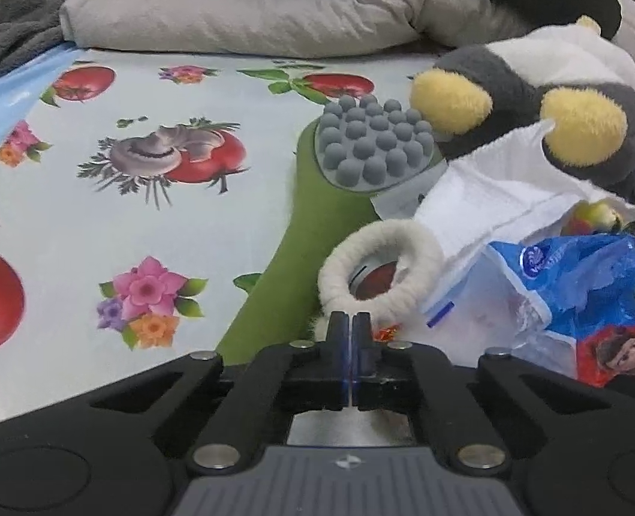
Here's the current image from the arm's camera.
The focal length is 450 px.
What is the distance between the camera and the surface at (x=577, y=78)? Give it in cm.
Looking through the camera, the surface at (x=577, y=78) is about 26.0 centimetres away.
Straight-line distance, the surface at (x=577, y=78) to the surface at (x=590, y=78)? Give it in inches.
The Euclidean distance from the surface at (x=577, y=78) to the surface at (x=590, y=78) measures 0.4 inches.
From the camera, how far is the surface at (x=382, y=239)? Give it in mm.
The surface at (x=382, y=239) appears at a camera distance of 189 millimetres.
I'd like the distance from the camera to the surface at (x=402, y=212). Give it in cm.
In this image, the depth of the surface at (x=402, y=212) is roughly 24.4 centimetres.
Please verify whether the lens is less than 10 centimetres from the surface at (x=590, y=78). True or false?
false
